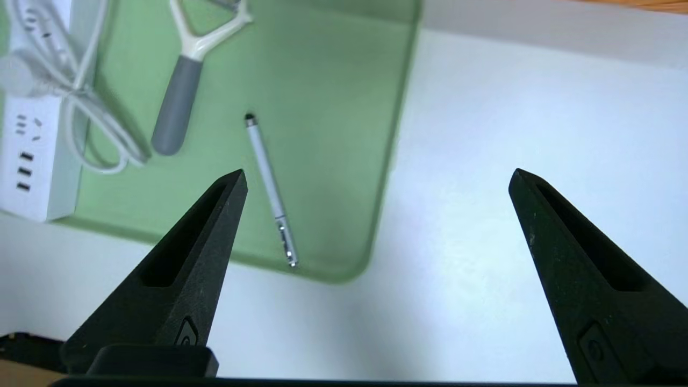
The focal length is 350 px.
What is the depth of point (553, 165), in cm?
28.7
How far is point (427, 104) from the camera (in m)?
0.287
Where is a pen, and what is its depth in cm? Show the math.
Position in the image: (251, 122)
Endpoints: (248, 113), (295, 267)
Apparent size = √((295 - 248)² + (267 - 113)²) = 161 px
True size ≈ 14.3 cm
Depth = focal length · true size / apparent size = 350 · 14.3 / 161 = 31.1 cm
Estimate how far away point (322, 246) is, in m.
0.320
